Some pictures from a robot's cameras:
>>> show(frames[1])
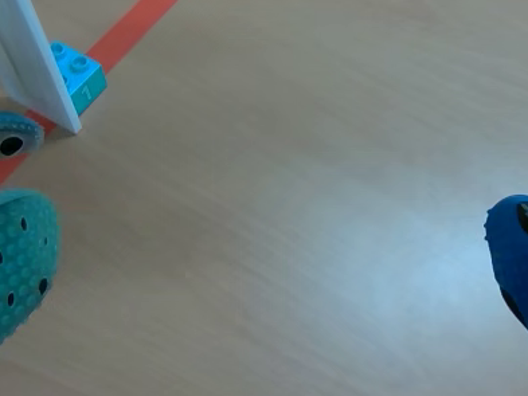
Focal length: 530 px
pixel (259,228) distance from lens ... 300 mm.
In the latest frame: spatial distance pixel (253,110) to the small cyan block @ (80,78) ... 101 mm.
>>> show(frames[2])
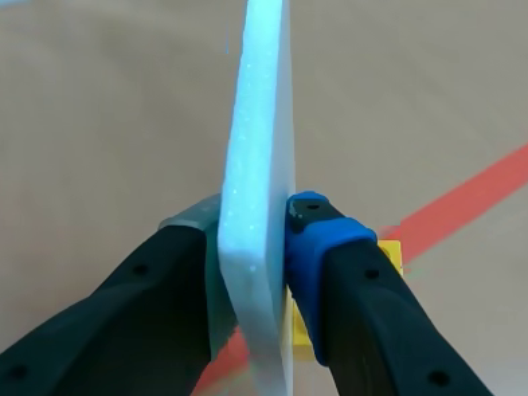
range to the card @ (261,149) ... 91 mm.
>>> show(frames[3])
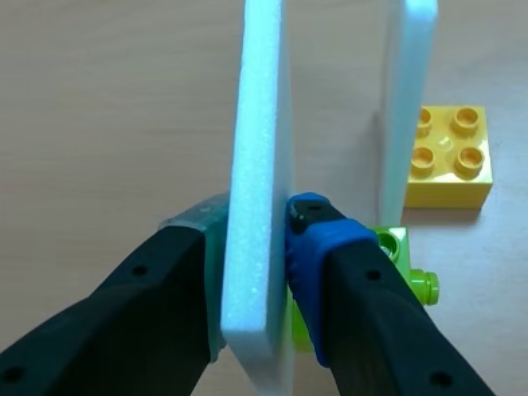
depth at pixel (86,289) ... 209 mm.
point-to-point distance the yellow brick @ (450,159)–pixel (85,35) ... 192 mm.
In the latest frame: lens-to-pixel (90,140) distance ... 241 mm.
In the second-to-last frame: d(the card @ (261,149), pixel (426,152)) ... 247 mm.
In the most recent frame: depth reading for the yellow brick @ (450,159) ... 176 mm.
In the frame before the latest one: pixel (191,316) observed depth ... 103 mm.
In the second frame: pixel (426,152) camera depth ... 316 mm.
